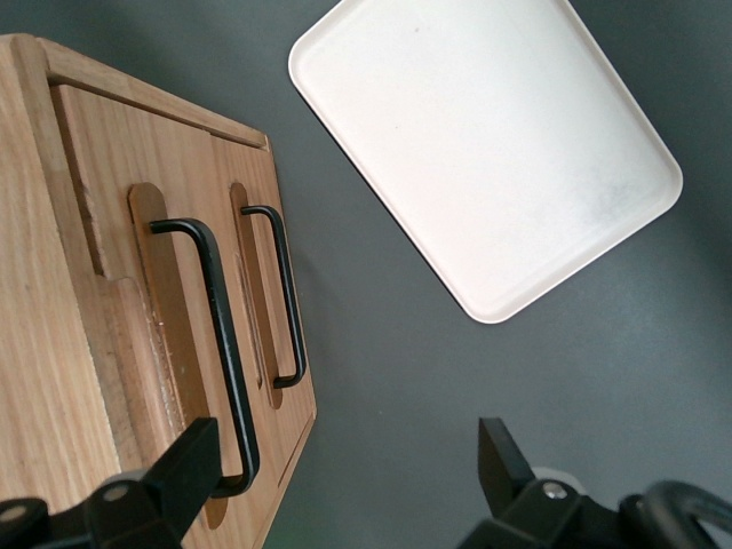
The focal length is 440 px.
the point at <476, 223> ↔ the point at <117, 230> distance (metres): 0.367
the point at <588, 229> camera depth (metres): 0.481
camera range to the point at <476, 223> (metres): 0.492
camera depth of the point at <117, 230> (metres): 0.219
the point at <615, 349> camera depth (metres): 0.505
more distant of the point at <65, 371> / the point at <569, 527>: point at <65, 371>
